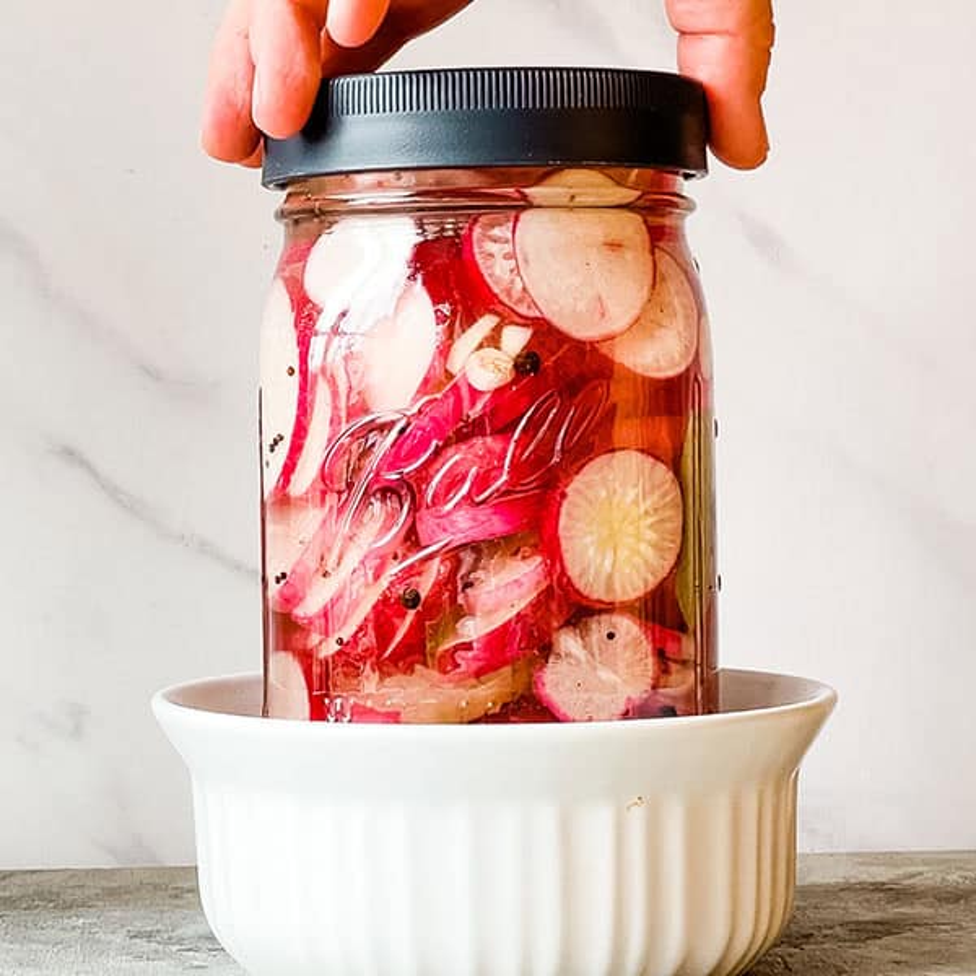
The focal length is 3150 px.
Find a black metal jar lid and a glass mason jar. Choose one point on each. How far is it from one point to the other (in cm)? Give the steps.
Black metal jar lid: at (498, 121), depth ≈ 63.6 cm
Glass mason jar: at (490, 405), depth ≈ 64.1 cm
Difference in the image plane ≈ 5.7 cm
Depth difference = 64.1 − 63.6 = 0.5 cm
Total distance = √(difference in the image plane² + depth difference²) = √(5.7² + 0.5²) = 5.7 cm
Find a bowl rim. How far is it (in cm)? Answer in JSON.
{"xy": [303, 727], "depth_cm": 63.4}
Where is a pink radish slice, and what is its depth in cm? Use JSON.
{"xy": [280, 389], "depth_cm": 67.2}
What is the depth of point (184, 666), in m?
0.86
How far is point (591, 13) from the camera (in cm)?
85.6
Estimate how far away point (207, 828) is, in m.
0.67
